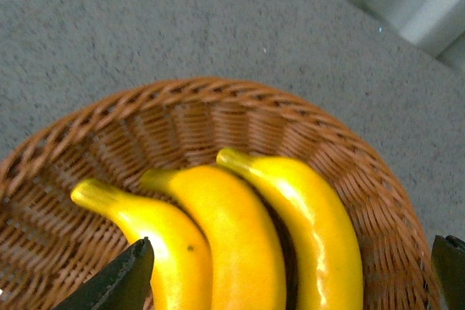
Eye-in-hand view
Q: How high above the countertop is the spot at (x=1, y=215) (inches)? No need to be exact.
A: 2 in
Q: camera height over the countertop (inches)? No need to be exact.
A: 10 in
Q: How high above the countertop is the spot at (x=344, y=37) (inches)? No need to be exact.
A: 0 in
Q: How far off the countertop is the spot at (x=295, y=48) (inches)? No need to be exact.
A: 0 in
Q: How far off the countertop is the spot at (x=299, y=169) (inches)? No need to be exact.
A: 2 in
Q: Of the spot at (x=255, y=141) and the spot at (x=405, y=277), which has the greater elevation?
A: The spot at (x=405, y=277)
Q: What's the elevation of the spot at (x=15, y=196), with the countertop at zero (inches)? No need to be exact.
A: 2 in
